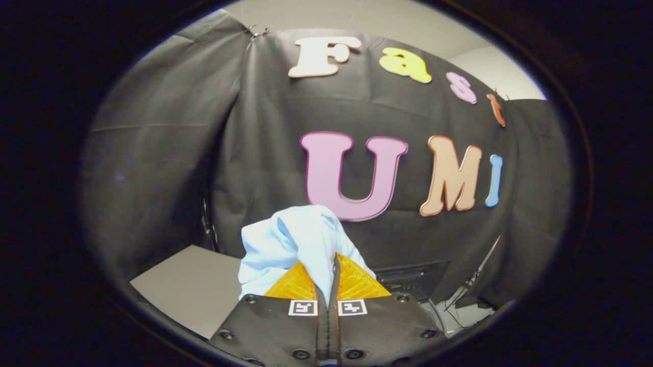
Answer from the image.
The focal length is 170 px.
Which is nearer to the camera, would you say: the point at [372, 112] or the point at [376, 265]? the point at [372, 112]
Where along the depth axis is the point at [417, 242], counting from the camera? 53.5 cm
Give an estimate of the distance between the point at [368, 241] and the point at [376, 265]. 13.9 cm
For this image, determine the depth of the point at [411, 174]. 47.1 cm
How far off is the point at [278, 132] from whoever took this picture? 47.0 cm
Distance from camera to the point at [246, 217]: does it exceed 120 cm? Return a boolean. false
Let me know the depth of the point at [368, 241]. 53.0 cm
Distance, the point at [417, 242] to the point at [411, 174]? 29.7 cm
